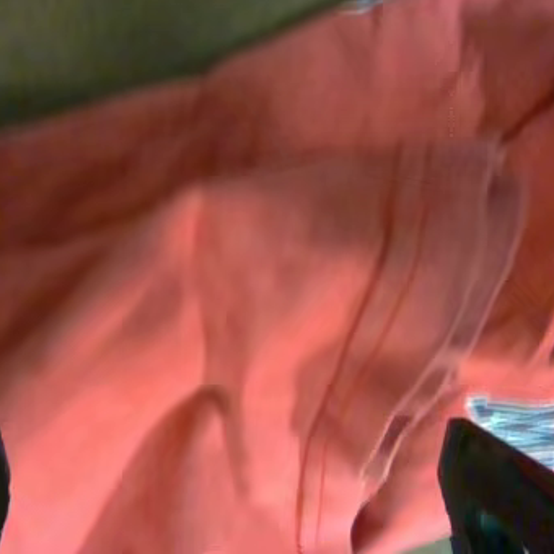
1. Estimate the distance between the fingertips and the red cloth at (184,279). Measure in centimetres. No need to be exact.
7
